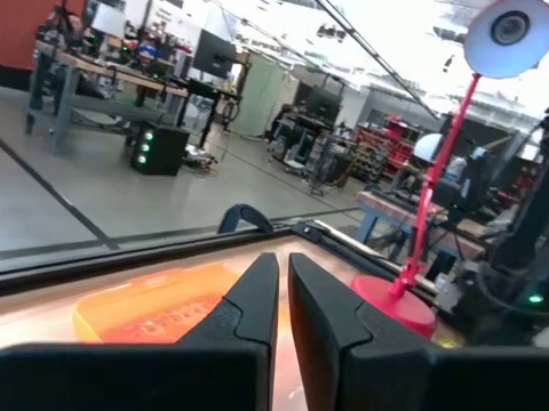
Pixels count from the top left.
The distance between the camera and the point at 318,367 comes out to 0.08 m.
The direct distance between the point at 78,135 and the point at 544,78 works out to 5.31 m.
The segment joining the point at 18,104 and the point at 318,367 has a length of 5.13 m.
